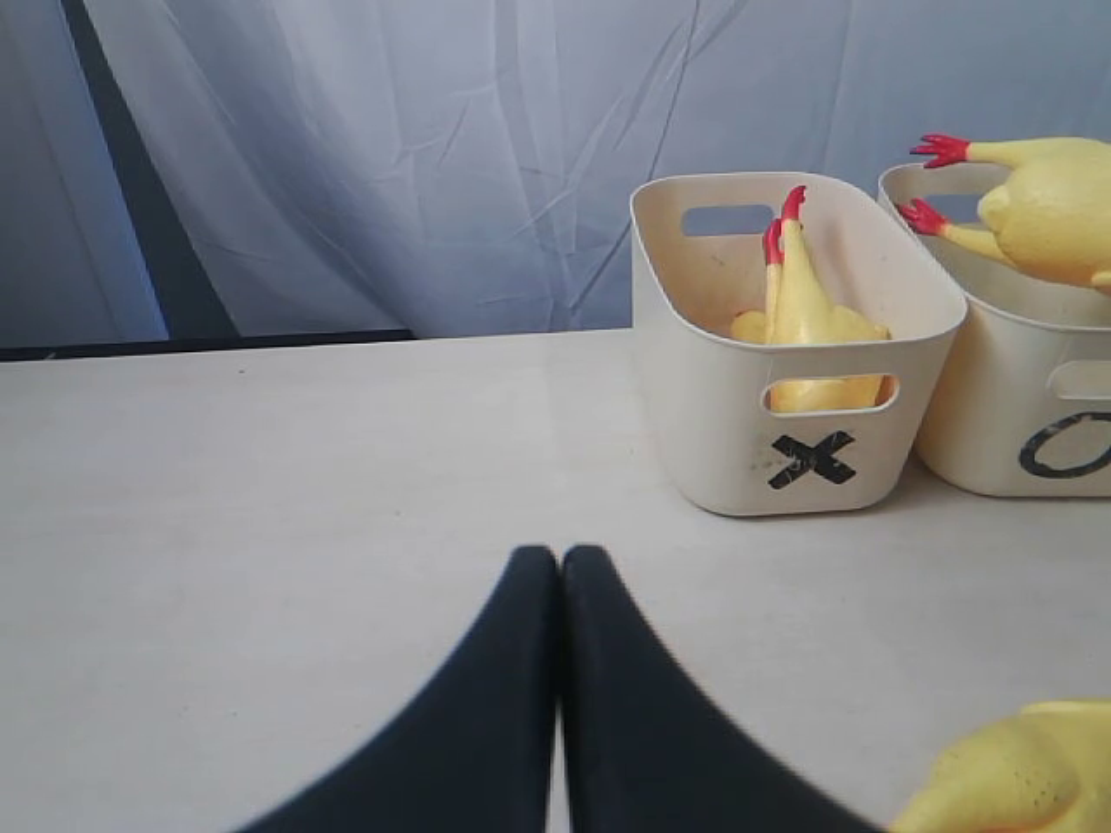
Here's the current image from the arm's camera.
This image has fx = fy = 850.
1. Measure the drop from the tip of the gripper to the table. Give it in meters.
Roughly 0.304 m.
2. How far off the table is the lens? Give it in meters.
Roughly 0.399 m.
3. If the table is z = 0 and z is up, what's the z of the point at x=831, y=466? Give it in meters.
Roughly 0.049 m.
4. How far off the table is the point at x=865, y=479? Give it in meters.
Roughly 0.033 m.
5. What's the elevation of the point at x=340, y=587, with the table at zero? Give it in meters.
Roughly 0.000 m.
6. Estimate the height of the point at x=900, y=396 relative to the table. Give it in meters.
Roughly 0.102 m.
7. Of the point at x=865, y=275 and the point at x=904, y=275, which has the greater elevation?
The point at x=904, y=275.
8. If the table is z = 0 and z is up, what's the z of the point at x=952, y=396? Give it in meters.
Roughly 0.074 m.
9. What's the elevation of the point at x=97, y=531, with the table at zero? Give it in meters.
Roughly 0.000 m.
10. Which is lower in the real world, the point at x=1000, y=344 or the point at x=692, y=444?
The point at x=692, y=444.
